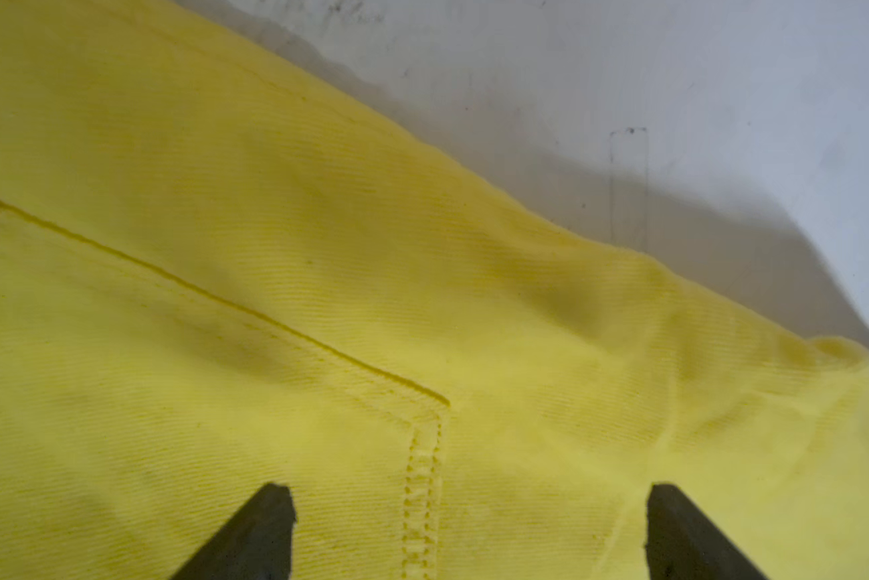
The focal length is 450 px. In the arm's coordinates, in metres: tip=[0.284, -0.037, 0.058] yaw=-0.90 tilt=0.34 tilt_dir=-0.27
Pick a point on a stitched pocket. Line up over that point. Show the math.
Stitched pocket: at (95, 404)
Going straight down, the gripper lands at: (438, 408)
Gap right in the image ≈ -0.083 m
Gap up in the image ≈ 0.013 m
Image right, in the arm's axes = (cos(yaw), sin(yaw)) = (cos(-0.90), sin(-0.90)) = (0.622, -0.783)
Image up, in the arm's axes = (-sin(yaw), cos(yaw)) = (0.783, 0.622)
Move = gap right * image right + gap up * image up = -0.083 * (0.622, -0.783) + 0.013 * (0.783, 0.622) = (-0.041, 0.073) m
Target = tip + move = (0.284, -0.037) + (-0.041, 0.073) = (0.243, 0.036) m
Length of the move = sqrt((-0.041)^2 + 0.073^2) = 0.084 m
Lined up before moving (within 0.02 m)? 0.084 >= 0.02, so no
